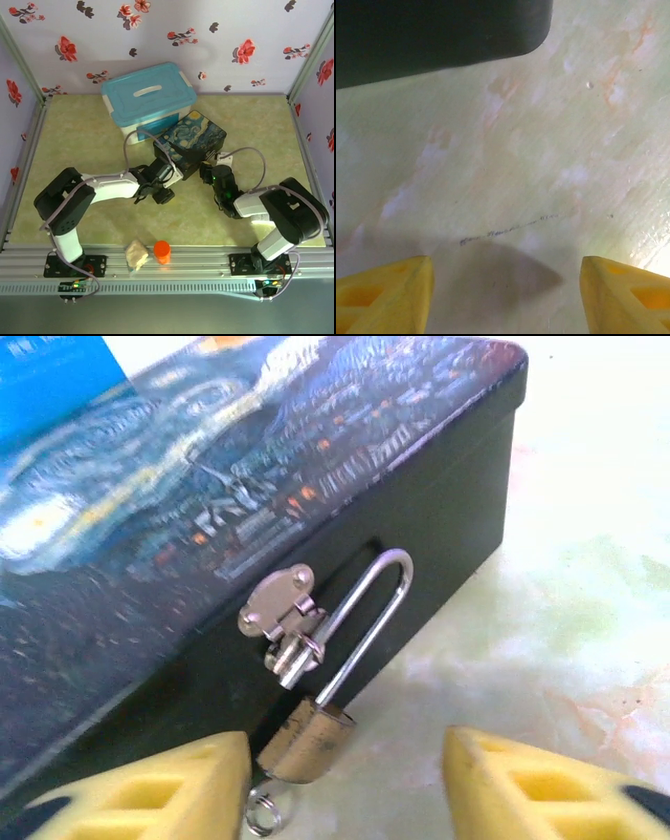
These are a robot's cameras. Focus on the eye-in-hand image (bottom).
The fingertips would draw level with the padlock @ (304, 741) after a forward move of 27 mm.
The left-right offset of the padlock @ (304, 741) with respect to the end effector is 12 mm left.
